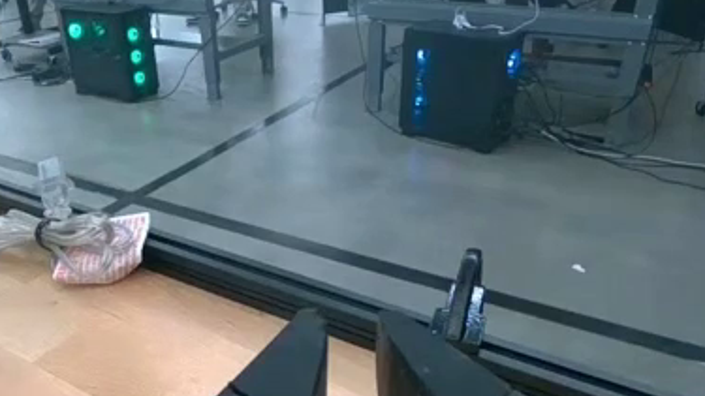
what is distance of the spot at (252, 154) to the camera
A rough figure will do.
243 centimetres
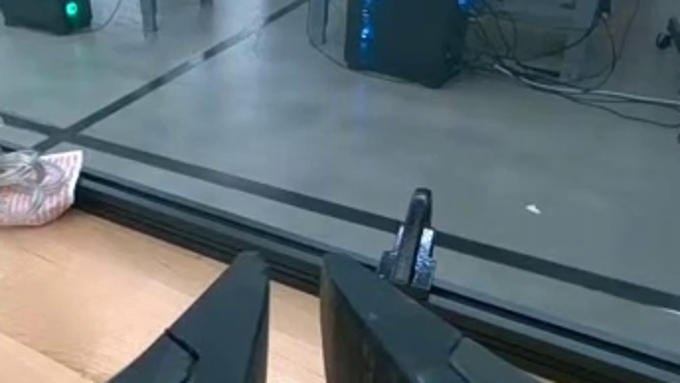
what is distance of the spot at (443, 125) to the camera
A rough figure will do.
222 centimetres
